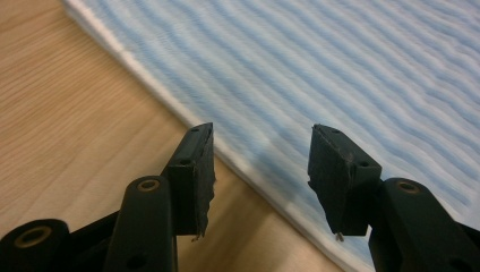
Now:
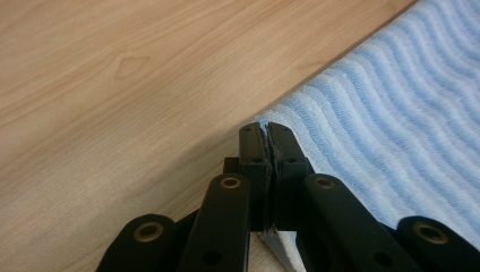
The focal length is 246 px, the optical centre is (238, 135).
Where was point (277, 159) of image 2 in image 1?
on the gripper
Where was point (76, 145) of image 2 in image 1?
out of view
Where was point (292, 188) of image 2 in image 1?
on the gripper
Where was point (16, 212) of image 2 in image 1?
out of view
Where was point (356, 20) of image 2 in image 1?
out of view
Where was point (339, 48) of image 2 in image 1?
out of view
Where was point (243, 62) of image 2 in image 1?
out of view
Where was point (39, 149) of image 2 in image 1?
out of view
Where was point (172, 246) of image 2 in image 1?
on the gripper
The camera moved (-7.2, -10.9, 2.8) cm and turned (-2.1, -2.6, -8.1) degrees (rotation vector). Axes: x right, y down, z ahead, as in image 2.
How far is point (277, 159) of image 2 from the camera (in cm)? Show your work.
Match in image 1: it moves with the camera, so can't triangulate
Estimated depth ≈ 8.2 cm
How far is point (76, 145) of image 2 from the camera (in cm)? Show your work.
Match in image 1: out of view, so can't triangulate
Estimated depth ≈ 11.9 cm
